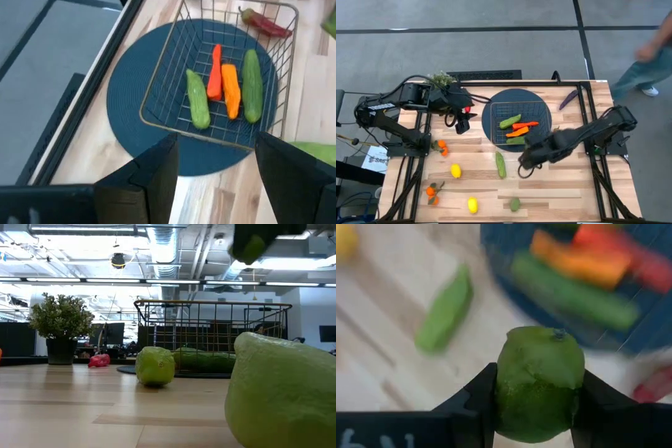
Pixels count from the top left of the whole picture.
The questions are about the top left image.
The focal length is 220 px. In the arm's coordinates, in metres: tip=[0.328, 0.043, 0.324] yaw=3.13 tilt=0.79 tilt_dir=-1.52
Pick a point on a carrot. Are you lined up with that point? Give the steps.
Carrot: pixel (230, 90)
Where the gripper would land if it went straight down: (214, 190)
Gap right in the picture ≈ 0.041 m
Gap up in the picture ≈ 0.189 m
Picture right, in the arm's axes = (cos(yaw), sin(yaw)) = (cos(3.13), sin(3.13)) = (-1.000, 0.012)
Picture up, in the arm's axes = (-sin(yaw), cos(yaw)) = (-0.012, -1.000)
Move = gap right · picture right + gap up · picture up = 0.041 · (-1.000, 0.012) + 0.189 · (-0.012, -1.000) = (-0.043, -0.189) m
Goal = tip + move = (0.328, 0.043) + (-0.043, -0.189) = (0.285, -0.146) m
Length of the move = √((-0.043)² + (-0.189)²) = 0.194 m
Lined up (within 0.02 m)? 0.194 ≥ 0.02, so no
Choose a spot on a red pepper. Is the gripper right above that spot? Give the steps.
Red pepper: pixel (214, 71)
Where the gripper would land if it went straight down: (214, 190)
Gap right in the picture ≈ 0.009 m
Gap up in the picture ≈ 0.234 m
Picture right, in the arm's axes = (cos(yaw), sin(yaw)) = (cos(3.13), sin(3.13)) = (-1.000, 0.012)
Picture up, in the arm's axes = (-sin(yaw), cos(yaw)) = (-0.012, -1.000)
Move = gap right · picture right + gap up · picture up = 0.009 · (-1.000, 0.012) + 0.234 · (-0.012, -1.000) = (-0.012, -0.234) m
Goal = tip + move = (0.328, 0.043) + (-0.012, -0.234) = (0.316, -0.191) m
Length of the move = √((-0.012)² + (-0.234)²) = 0.234 m
Lined up (within 0.02 m)? 0.234 ≥ 0.02, so no
